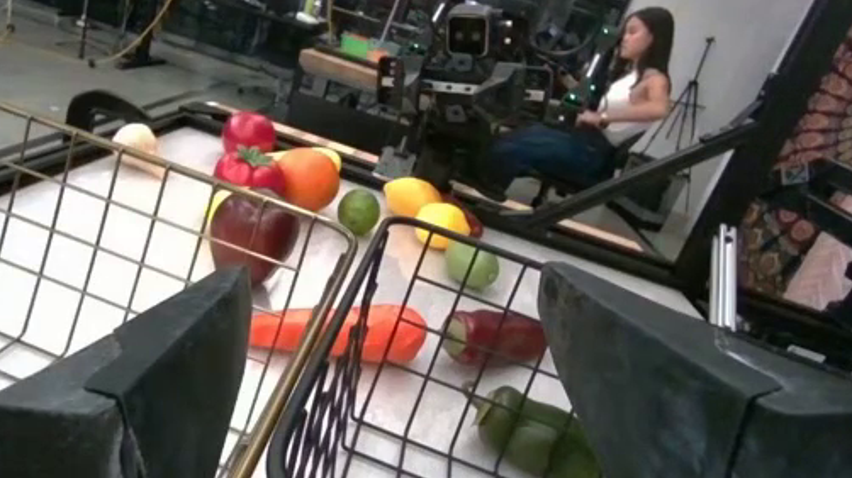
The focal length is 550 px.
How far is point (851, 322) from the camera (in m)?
0.705
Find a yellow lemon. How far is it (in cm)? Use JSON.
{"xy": [443, 209], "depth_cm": 62.2}
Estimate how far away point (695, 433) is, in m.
0.066
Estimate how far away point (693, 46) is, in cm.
368.9
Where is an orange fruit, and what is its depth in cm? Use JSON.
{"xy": [308, 166], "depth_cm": 59.0}
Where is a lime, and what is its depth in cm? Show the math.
Location: (360, 209)
Edge pixels: (344, 225), (374, 195)
Size in pixels = √((374 - 344)² + (225 - 195)²) = 42 px
Physical size ≈ 4.7 cm
Distance = focal length · physical size / size in pixels = 550 · 4.7 / 42 = 61.5 cm
